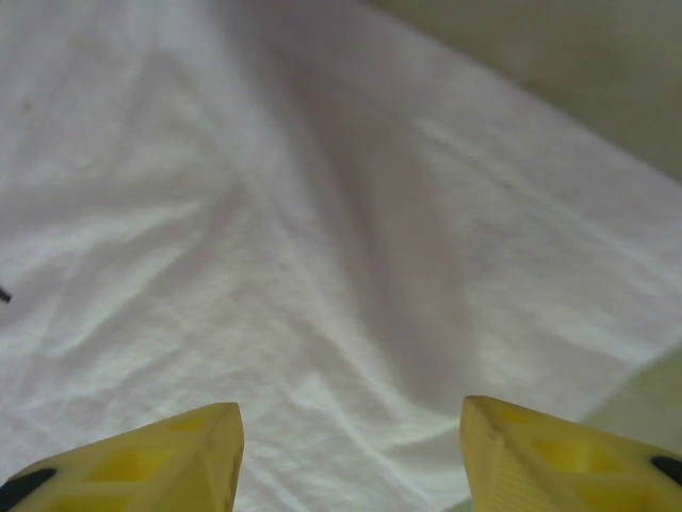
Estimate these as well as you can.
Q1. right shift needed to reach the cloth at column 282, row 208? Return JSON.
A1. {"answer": false}

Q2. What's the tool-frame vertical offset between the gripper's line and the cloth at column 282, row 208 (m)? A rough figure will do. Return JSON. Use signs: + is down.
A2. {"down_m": -0.03}

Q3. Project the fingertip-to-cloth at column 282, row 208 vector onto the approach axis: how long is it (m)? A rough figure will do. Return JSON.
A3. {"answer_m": 0.06}

